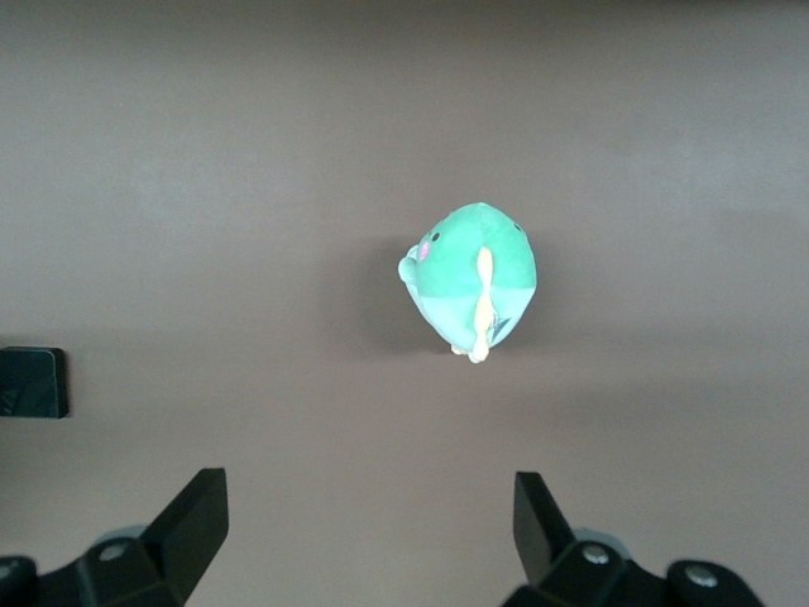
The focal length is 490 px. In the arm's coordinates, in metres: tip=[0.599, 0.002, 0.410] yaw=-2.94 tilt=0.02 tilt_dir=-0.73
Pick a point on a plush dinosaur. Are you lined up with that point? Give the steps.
Plush dinosaur: pixel (470, 272)
Going straight down, the gripper lands at: (400, 322)
Error right in the image: about 0.060 m
Error up in the image: about 0.063 m
Image right, in the arm's axes = (cos(yaw), sin(yaw)) = (cos(-2.94), sin(-2.94)) = (-0.980, -0.200)
Image up, in the arm's axes = (-sin(yaw), cos(yaw)) = (0.200, -0.980)
Move = error right * image right + error up * image up = 0.060 * (-0.980, -0.200) + 0.063 * (0.200, -0.980) = (-0.046, -0.074) m
New position = tip + move = (0.599, 0.002) + (-0.046, -0.074) = (0.553, -0.072) m
Length of the move = sqrt((-0.046)^2 + (-0.074)^2) = 0.087 m
Lined up (within 0.02 m)? 0.087 >= 0.02, so no
